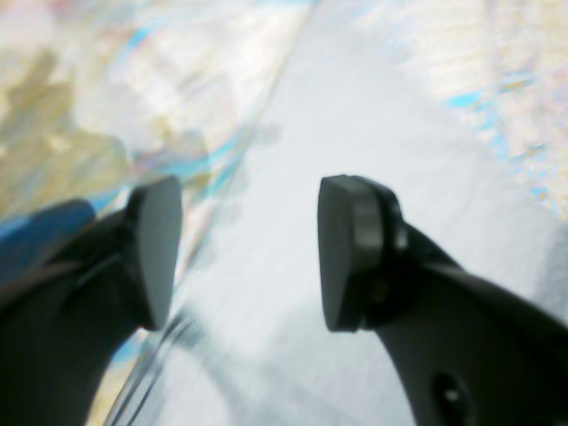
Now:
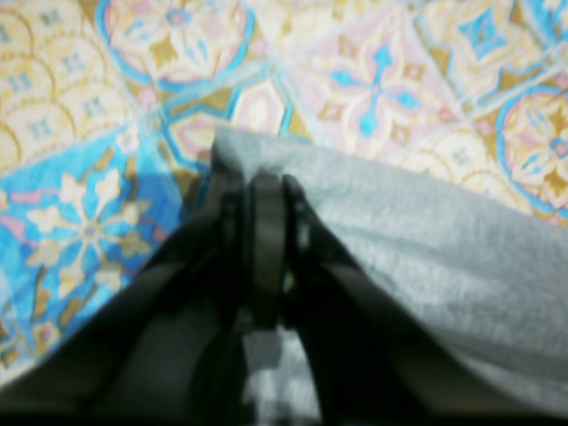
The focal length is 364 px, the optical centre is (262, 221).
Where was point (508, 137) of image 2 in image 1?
hidden
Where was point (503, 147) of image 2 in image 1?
hidden
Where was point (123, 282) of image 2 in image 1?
hidden
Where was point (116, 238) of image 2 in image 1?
hidden
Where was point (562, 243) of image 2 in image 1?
hidden
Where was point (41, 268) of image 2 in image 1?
hidden
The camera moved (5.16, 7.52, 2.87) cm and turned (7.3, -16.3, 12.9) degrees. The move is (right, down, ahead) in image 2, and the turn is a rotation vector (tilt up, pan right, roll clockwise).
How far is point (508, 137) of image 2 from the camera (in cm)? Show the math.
Match in image 1: hidden, so can't triangulate
Depth: about 22.0 cm
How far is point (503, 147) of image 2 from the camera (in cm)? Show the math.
Match in image 1: hidden, so can't triangulate
Depth: about 21.7 cm
